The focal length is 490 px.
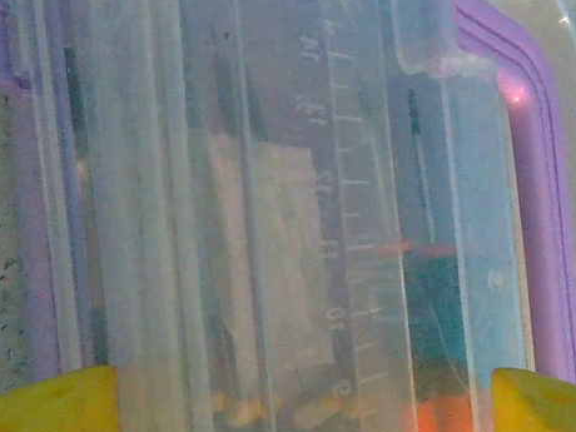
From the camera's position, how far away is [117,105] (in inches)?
2.61

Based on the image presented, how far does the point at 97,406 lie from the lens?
8.3cm

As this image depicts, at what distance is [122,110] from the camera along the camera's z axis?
6.6cm

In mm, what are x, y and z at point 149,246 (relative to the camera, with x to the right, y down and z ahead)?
(-18, 4, 65)

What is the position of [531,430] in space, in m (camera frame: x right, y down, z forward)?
(0.038, 0.033, 0.074)

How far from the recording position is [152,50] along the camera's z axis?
0.217 ft

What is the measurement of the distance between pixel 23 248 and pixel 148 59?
12.0 centimetres

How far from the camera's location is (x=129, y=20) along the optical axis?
2.62 inches

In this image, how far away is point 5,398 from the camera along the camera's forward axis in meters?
0.078

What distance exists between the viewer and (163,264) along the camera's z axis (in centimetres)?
6.4

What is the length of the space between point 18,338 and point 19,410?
0.095 m

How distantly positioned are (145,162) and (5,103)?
12.3 centimetres

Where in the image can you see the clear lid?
(273,168)

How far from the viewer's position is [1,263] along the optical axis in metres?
0.156
